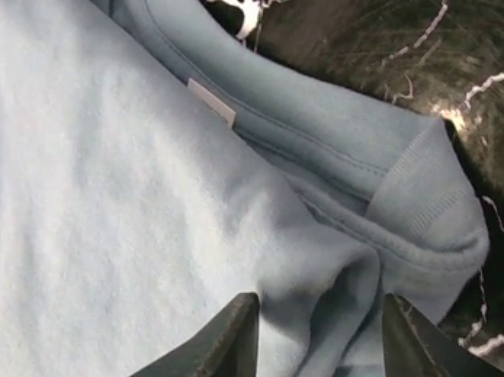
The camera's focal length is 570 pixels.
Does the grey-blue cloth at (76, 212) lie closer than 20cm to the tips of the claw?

yes

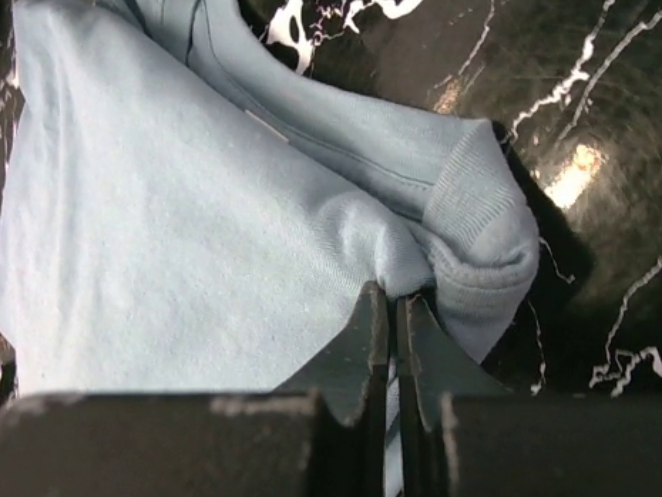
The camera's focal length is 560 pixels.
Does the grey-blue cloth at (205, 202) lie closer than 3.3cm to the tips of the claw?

no

